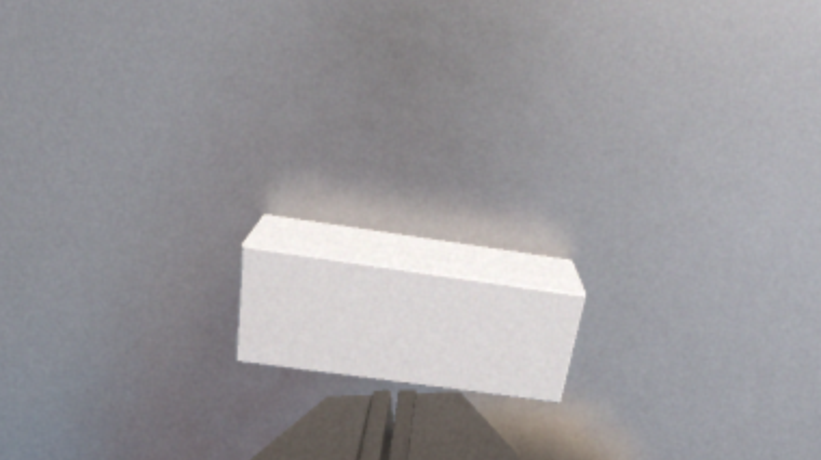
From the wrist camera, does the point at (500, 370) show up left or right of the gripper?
right
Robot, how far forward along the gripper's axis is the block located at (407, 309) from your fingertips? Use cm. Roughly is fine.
10 centimeters
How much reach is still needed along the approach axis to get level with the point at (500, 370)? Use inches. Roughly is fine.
4 inches
